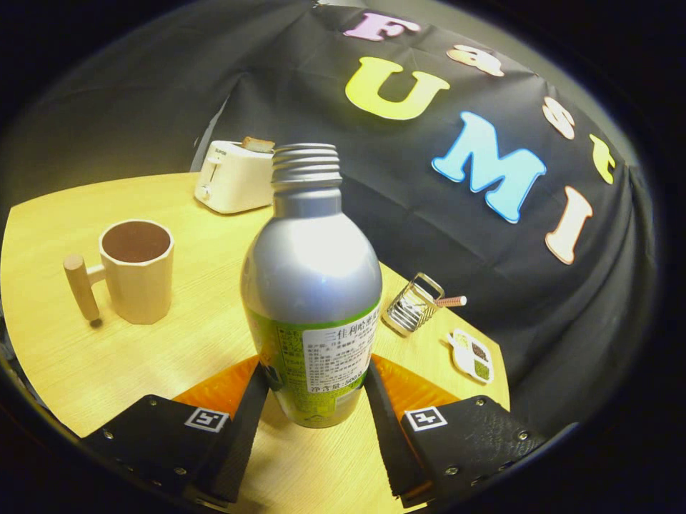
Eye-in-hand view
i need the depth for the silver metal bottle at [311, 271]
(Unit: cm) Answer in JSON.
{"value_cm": 8}

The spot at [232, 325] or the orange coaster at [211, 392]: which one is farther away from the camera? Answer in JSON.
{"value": "spot at [232, 325]"}

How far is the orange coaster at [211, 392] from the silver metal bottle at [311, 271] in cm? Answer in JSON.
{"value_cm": 9}

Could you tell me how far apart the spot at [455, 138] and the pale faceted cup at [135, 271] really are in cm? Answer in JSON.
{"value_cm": 77}

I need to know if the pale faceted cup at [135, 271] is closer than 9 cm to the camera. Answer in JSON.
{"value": false}

